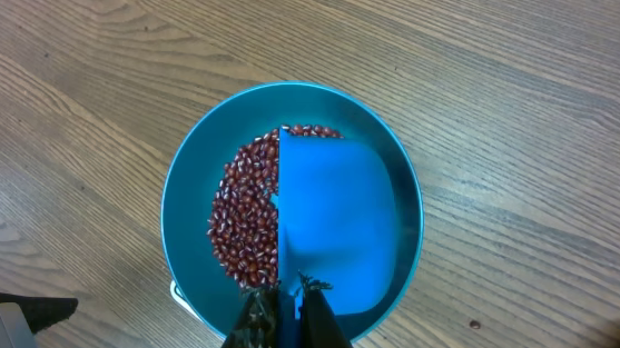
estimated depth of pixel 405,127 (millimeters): 309
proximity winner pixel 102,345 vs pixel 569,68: pixel 569,68
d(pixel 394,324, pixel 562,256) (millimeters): 137
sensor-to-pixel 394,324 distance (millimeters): 298
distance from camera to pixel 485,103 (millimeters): 297
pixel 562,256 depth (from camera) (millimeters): 276
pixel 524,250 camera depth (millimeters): 282
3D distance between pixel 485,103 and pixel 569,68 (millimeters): 66
